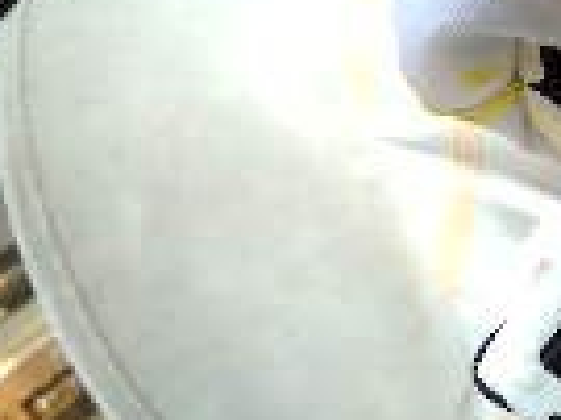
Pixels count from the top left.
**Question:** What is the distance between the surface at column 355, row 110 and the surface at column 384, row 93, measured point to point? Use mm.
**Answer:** Approx. 17 millimetres.

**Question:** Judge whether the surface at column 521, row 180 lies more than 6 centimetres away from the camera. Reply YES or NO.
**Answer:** YES.

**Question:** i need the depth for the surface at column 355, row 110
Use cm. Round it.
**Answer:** Approx. 17 centimetres.

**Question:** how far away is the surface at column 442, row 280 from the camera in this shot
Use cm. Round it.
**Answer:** Approx. 16 centimetres.

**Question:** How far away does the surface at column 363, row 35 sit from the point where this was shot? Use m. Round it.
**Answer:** Approx. 0.16 metres.

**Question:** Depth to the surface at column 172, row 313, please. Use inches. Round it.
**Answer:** Approx. 3 inches.

